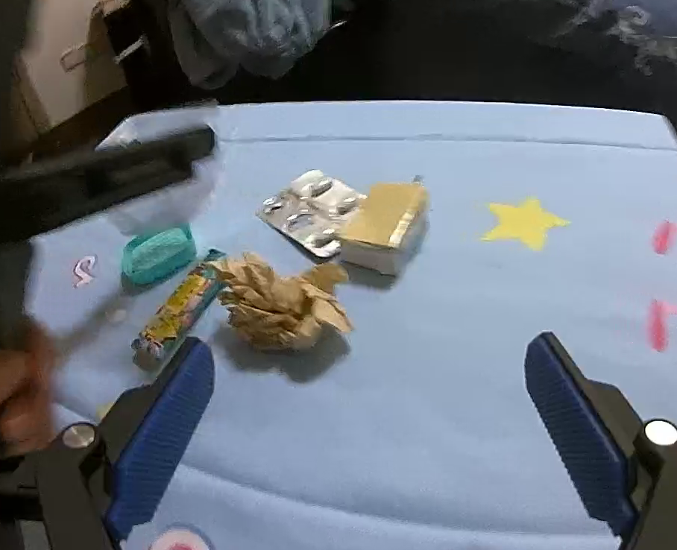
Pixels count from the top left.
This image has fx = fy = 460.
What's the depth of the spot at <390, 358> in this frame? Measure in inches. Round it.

8 in

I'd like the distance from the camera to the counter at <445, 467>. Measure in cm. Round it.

17 cm

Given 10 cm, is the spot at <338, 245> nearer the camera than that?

no

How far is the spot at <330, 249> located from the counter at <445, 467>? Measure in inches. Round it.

6 in

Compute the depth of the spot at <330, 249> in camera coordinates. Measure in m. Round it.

0.27 m

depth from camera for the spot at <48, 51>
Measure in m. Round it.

1.60 m

